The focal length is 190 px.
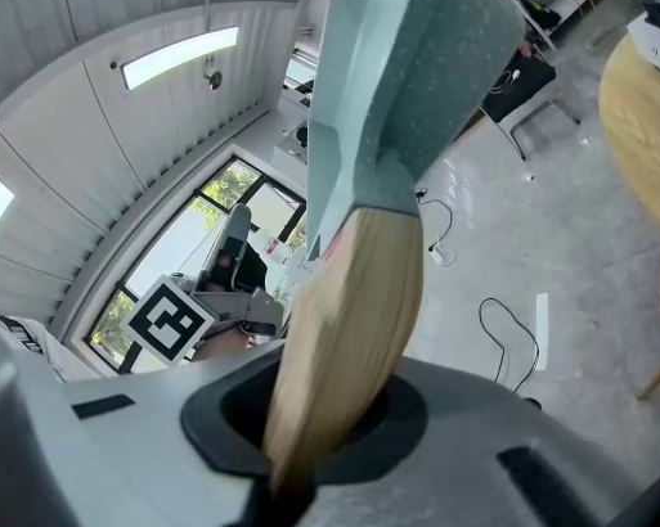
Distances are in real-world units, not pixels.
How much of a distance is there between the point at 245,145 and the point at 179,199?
4.471ft

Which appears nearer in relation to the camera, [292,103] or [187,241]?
[187,241]

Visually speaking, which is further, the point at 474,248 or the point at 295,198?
the point at 295,198

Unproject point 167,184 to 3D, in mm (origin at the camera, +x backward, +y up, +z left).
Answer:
(-1879, 1002, 2092)

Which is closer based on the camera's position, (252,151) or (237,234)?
(237,234)

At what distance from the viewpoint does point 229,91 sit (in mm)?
1931

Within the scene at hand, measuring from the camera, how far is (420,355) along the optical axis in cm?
110.7

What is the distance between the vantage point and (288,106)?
3.279 m

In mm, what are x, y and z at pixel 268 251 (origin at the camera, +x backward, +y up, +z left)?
(-2277, 144, 750)

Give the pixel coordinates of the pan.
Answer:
(408, 62)

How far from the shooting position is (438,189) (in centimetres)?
182.1

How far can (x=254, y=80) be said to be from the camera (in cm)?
217.8

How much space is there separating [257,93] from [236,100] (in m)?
0.630

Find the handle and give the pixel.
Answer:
(344, 319)

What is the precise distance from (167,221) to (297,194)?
2.063m

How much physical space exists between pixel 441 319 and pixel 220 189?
3.174 meters

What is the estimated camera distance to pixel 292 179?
276.2cm

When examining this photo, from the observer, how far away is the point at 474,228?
47.46 inches

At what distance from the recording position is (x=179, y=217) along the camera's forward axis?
2.253 m
